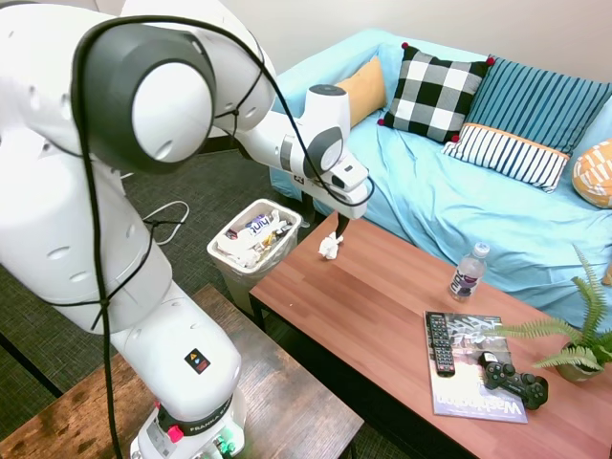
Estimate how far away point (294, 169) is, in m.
0.649
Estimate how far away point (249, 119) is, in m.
0.440
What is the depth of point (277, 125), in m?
0.645
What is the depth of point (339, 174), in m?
0.729
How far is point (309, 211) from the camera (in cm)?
90.6
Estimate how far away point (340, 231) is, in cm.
86.3
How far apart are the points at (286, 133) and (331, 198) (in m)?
0.212
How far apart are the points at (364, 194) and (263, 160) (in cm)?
22.2
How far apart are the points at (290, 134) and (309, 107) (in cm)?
6.3
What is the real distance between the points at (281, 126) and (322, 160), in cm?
9.2
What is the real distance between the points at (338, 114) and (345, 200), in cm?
18.3
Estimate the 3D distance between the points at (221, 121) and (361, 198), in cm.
39.1
